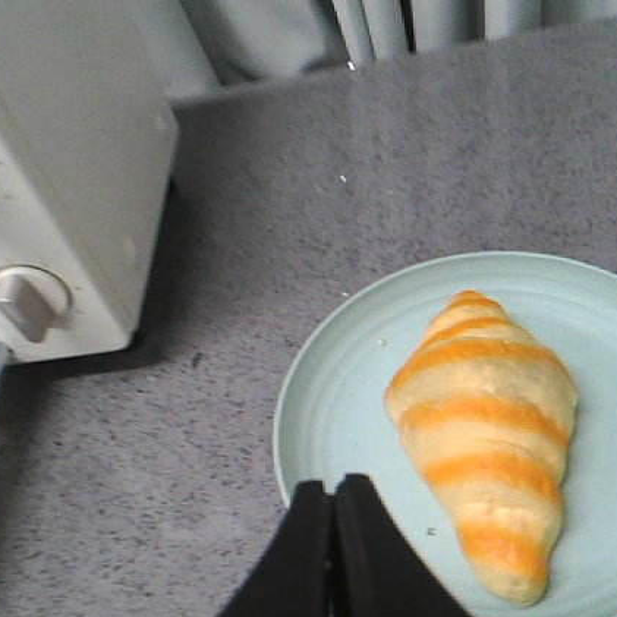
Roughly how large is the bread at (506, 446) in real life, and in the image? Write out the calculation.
Actual size ~ 11.5 cm
Endpoints: (434, 318), (557, 536)
Size in pixels = sqrt((557 - 434)**2 + (536 - 318)**2) = 250 px
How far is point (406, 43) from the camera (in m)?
0.594
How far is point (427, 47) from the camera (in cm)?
59.5
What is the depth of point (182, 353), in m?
0.410
